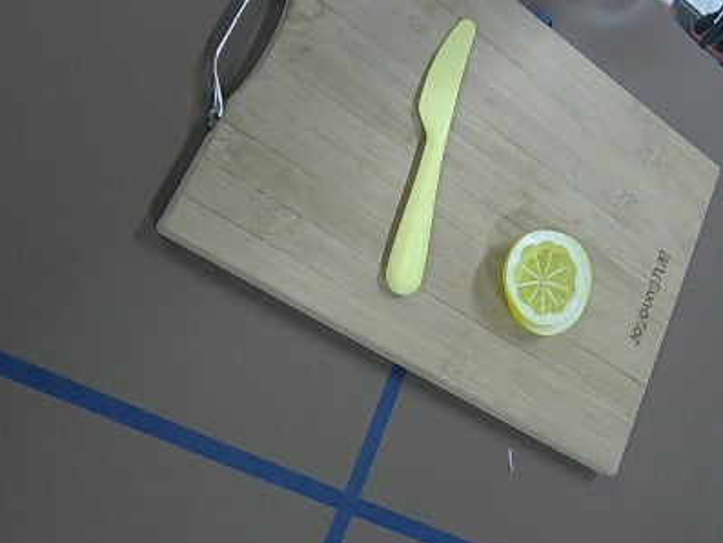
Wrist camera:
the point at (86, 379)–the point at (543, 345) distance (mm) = 268
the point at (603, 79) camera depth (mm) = 563
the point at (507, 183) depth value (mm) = 521
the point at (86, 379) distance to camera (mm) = 423
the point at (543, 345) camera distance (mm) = 527
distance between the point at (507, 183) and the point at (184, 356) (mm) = 220
